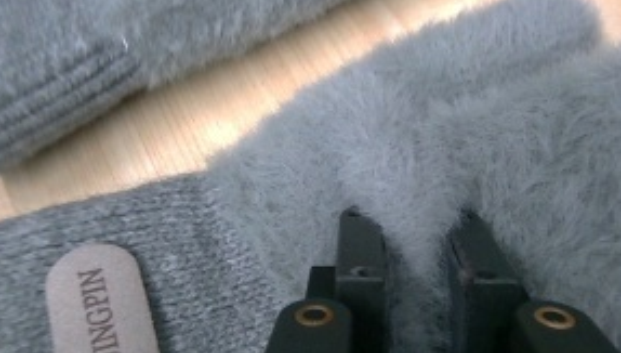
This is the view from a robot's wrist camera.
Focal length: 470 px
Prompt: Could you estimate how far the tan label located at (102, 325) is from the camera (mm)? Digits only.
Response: 125

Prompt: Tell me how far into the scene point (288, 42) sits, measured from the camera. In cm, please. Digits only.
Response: 14.7

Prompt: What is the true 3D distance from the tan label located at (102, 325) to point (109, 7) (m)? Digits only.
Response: 0.080

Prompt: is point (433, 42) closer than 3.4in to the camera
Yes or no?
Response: no

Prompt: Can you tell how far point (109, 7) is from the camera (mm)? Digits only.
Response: 124

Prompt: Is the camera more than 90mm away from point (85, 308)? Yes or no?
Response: yes

